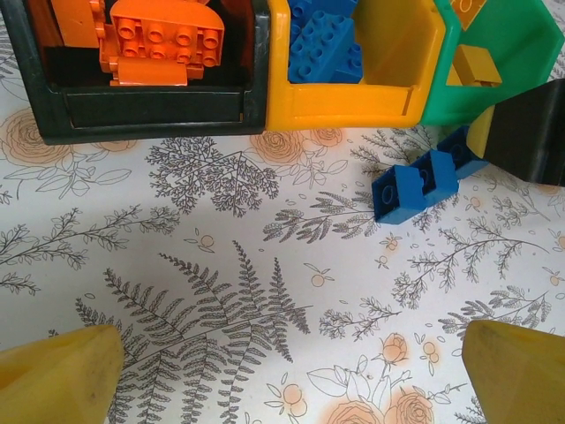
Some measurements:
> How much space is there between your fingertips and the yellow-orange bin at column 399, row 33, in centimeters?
24.2 cm
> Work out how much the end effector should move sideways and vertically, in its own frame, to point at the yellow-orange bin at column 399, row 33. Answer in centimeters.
right by 8.1 cm and up by 8.1 cm
